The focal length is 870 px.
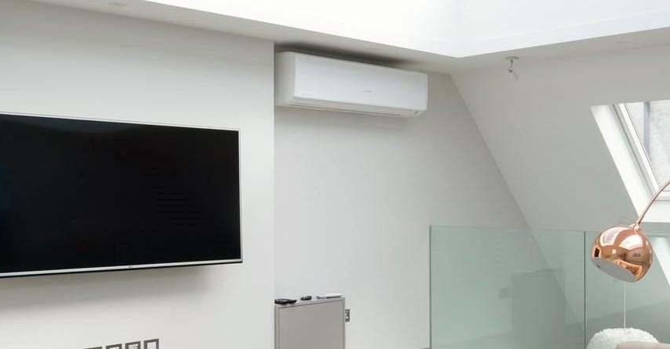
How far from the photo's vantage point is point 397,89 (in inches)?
260

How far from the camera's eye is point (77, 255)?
16.6 ft

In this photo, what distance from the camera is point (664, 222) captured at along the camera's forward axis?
7.16m

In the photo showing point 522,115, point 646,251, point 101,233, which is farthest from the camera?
point 522,115

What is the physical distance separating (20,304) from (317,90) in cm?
233

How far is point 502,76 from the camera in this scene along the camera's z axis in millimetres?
7026

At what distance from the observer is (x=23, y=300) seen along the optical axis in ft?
16.5

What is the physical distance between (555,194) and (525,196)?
0.41m

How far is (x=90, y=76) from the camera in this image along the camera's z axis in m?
5.26

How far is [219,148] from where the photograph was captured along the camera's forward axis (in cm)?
565

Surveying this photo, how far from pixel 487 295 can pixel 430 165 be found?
145 cm

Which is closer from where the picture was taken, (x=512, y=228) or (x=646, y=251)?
(x=646, y=251)

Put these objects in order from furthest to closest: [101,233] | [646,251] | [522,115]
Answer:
[522,115] > [101,233] > [646,251]

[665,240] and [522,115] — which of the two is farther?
[522,115]

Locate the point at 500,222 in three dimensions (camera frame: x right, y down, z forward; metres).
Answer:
(1.57, 0.46, 8.08)

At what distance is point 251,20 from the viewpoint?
5321 mm

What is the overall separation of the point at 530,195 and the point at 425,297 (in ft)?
4.92

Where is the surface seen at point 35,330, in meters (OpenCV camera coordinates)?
(-1.63, 0.85, 5.07)

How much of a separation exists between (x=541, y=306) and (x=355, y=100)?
1988 mm

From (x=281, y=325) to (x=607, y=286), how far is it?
221cm

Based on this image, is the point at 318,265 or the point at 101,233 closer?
the point at 101,233

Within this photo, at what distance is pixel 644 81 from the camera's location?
6.16 m

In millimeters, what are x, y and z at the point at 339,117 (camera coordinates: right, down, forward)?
(45, -443, 6721)
